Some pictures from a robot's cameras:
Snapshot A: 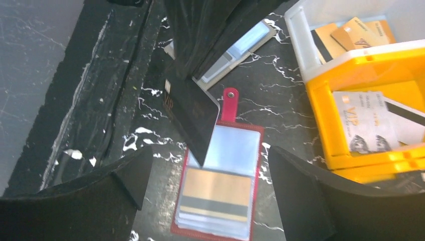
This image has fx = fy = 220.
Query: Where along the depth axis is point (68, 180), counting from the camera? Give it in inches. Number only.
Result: 12.4
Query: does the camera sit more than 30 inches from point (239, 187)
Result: no
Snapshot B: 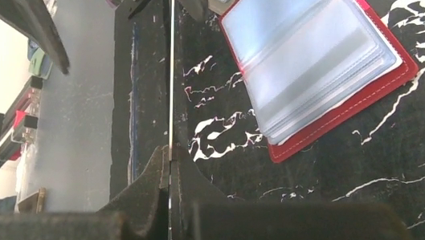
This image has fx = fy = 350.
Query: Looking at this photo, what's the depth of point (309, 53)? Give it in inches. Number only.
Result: 9.4
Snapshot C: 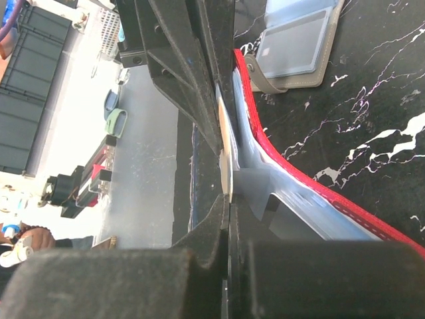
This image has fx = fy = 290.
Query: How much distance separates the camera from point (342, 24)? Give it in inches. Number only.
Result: 9.7
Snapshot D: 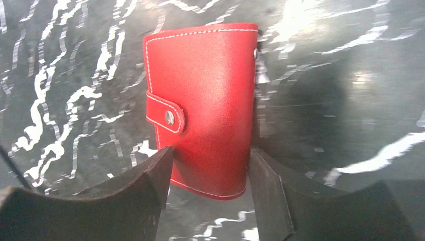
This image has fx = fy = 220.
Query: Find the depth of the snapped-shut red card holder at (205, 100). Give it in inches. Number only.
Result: 5.0
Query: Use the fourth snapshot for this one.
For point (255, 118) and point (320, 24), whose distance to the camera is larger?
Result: point (255, 118)
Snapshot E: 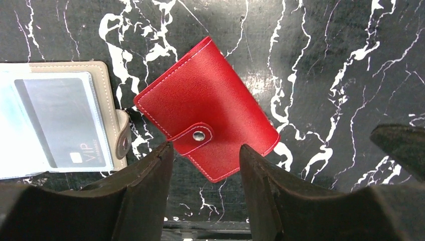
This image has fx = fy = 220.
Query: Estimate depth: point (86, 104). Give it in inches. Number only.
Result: 7.0
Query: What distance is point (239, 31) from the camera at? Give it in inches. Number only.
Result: 6.4
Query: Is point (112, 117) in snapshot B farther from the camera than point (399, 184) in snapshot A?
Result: yes
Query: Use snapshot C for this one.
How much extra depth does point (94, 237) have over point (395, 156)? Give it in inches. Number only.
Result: 23.7
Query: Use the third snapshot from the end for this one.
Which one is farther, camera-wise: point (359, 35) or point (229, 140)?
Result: point (359, 35)
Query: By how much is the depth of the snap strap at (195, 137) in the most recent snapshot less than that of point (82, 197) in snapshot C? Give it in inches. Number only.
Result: 30.0
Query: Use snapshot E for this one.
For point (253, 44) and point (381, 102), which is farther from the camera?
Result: point (381, 102)
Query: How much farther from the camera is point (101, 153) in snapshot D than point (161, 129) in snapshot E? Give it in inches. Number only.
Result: 1.8
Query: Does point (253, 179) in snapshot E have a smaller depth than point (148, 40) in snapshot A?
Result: yes
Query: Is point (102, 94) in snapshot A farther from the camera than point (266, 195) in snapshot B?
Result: yes
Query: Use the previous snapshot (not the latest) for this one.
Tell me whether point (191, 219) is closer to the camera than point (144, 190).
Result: no
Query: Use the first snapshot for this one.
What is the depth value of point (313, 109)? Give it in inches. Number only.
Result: 11.5
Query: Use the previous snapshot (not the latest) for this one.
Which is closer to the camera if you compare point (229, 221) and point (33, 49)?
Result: point (229, 221)
